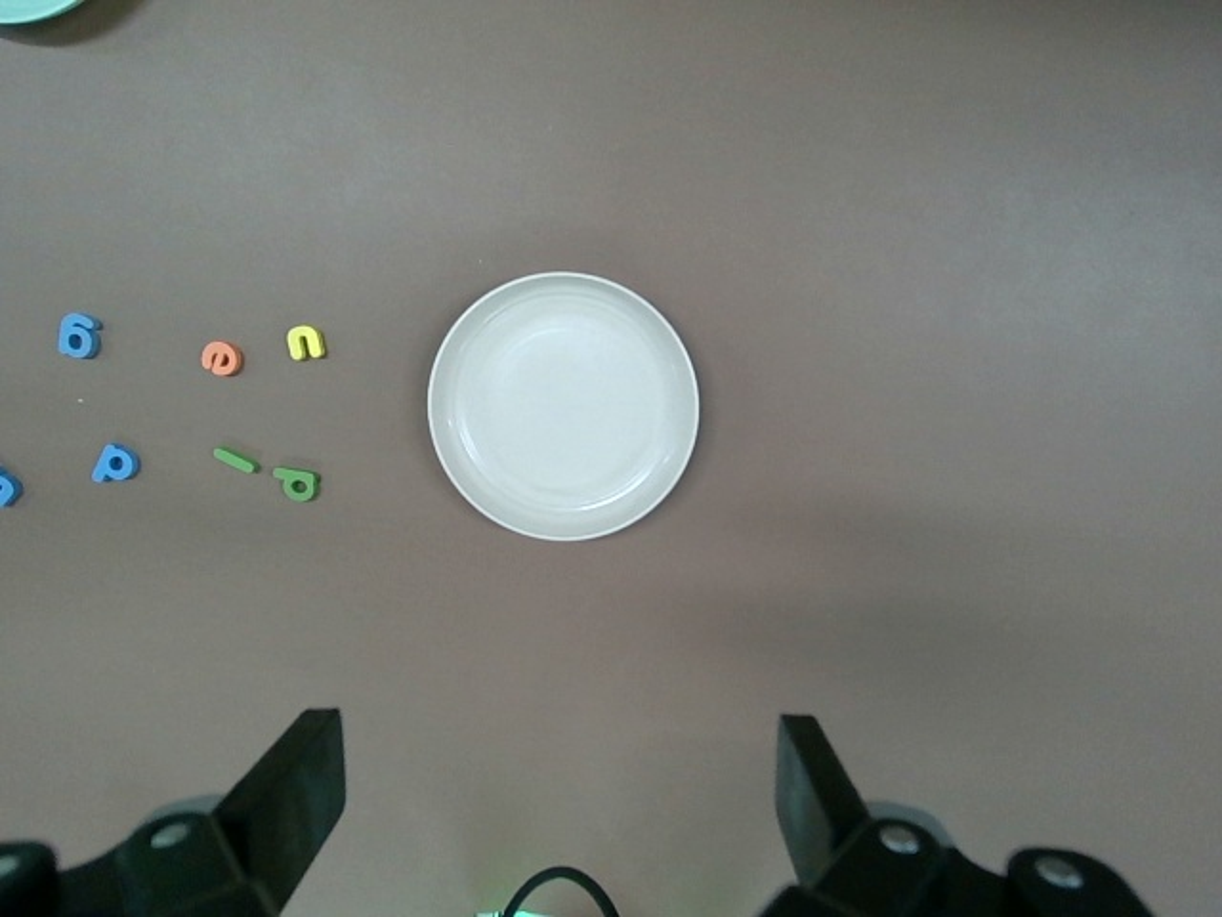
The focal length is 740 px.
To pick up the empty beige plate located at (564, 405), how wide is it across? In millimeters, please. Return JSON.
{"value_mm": 199}
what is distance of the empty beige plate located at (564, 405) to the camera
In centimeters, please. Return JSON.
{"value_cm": 56.3}
